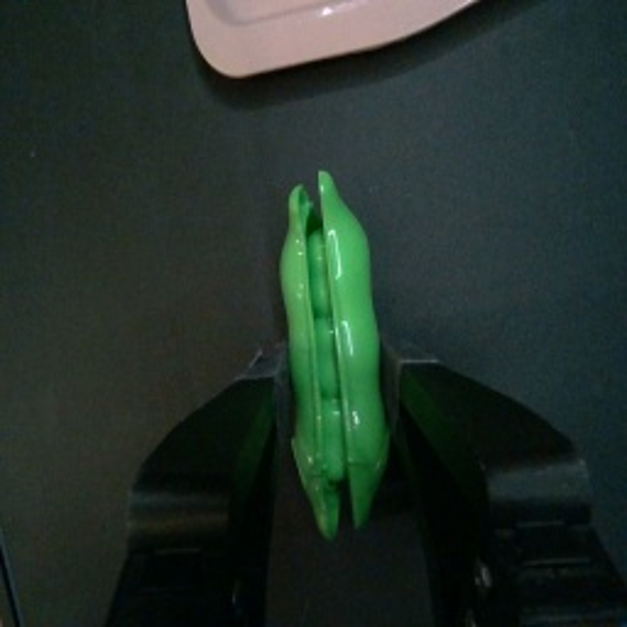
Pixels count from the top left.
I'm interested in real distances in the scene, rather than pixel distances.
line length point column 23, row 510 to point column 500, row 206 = 23 centimetres
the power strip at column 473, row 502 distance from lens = not in view
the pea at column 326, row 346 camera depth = 13 centimetres
